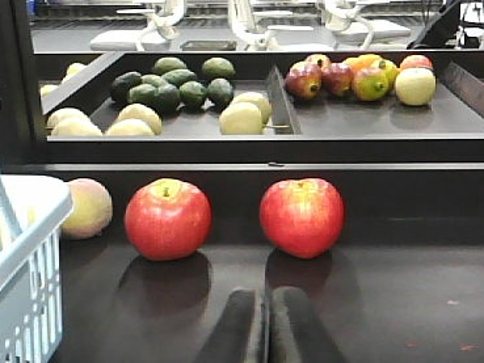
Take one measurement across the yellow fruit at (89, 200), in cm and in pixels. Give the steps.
Actual span ≈ 7.3 cm
Edges: (84, 238), (92, 179)
Apparent span = √((92 − 84)² + (238 − 179)²) = 60 px
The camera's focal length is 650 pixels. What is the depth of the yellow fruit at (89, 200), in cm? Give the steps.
Distance from the camera = focal length × actual span ÷ apparent span = 650 × 7.3 ÷ 60 = 79.1 cm
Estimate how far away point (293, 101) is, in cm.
141.2
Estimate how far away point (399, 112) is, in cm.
133.1
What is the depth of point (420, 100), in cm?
134.4
